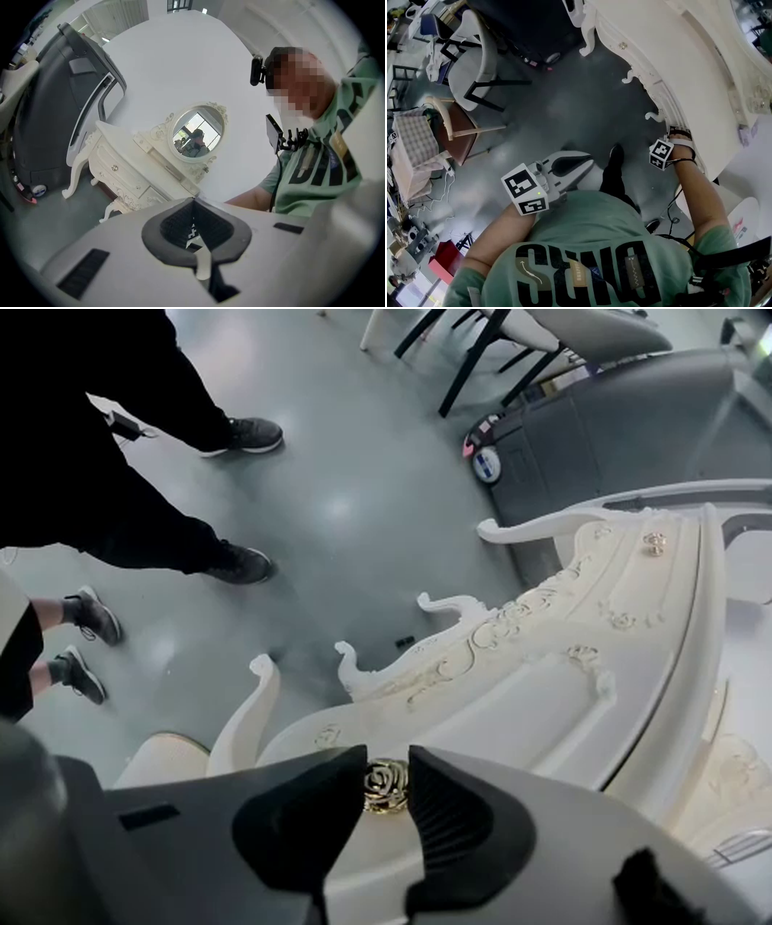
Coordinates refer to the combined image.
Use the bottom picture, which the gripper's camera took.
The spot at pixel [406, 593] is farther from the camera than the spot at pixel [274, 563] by 15.5 cm.
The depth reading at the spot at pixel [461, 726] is 16.2 cm.
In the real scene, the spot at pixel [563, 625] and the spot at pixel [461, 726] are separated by 15.9 cm, point to point.
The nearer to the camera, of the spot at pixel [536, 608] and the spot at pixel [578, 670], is the spot at pixel [578, 670].
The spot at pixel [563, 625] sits 19.9 cm from the camera.
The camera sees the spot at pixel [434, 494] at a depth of 77.0 cm.
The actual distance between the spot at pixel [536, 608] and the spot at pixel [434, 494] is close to 69.6 cm.
